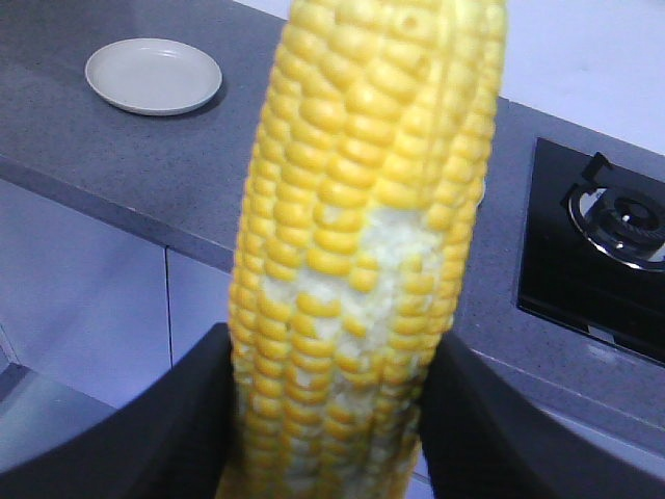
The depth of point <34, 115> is 68.3 cm.
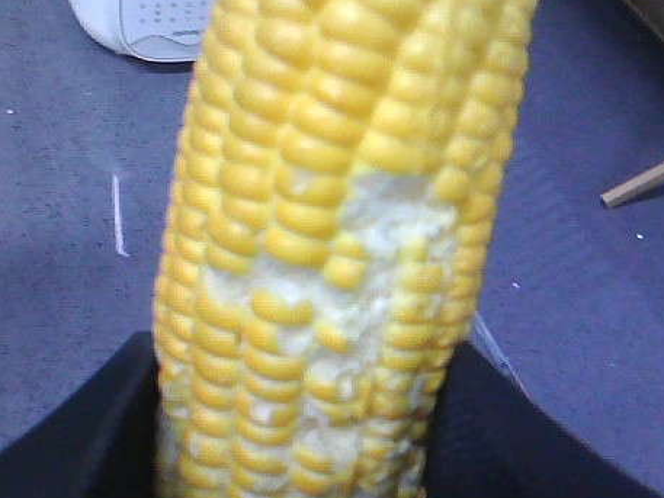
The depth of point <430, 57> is 8.1 cm.
